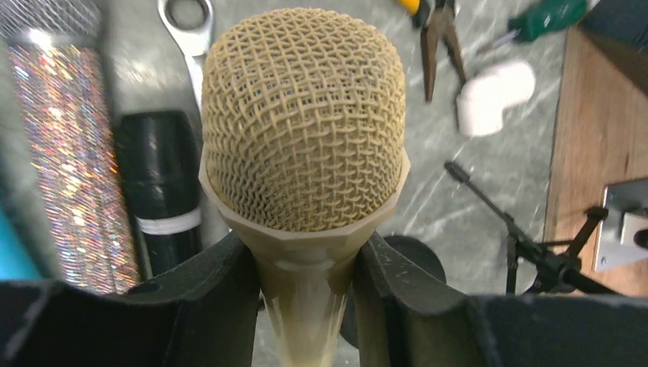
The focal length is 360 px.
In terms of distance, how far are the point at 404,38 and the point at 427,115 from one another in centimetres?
6.5

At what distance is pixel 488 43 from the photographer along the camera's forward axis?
0.303 m

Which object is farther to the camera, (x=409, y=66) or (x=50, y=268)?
(x=409, y=66)

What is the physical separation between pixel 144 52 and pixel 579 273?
358 millimetres

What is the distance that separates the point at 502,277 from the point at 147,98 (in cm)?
36.3

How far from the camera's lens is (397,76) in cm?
8.1

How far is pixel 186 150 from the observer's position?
0.697ft

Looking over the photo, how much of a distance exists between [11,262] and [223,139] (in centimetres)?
19.9

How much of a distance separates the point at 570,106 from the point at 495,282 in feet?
0.615

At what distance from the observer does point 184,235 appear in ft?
0.725

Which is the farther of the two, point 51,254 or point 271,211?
point 51,254

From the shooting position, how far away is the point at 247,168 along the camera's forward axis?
0.080 m

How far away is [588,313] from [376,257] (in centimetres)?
6.7

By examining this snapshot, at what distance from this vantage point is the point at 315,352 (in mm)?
135

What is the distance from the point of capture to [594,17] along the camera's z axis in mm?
296

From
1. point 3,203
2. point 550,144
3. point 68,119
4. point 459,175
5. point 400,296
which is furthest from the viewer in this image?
point 550,144

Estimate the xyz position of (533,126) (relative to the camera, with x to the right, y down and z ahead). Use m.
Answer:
(0.201, -0.055, 0.342)

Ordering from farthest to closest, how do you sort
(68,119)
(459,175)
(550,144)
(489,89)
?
(550,144) → (459,175) → (489,89) → (68,119)

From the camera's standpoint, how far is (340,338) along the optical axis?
1.046 ft

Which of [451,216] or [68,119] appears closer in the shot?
[68,119]

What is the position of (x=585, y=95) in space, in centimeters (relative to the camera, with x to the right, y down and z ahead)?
(24.9, -8.4, 33.8)

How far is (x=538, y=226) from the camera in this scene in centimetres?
37.5

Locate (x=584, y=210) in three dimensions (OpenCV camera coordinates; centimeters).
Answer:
(27.3, 2.8, 37.3)
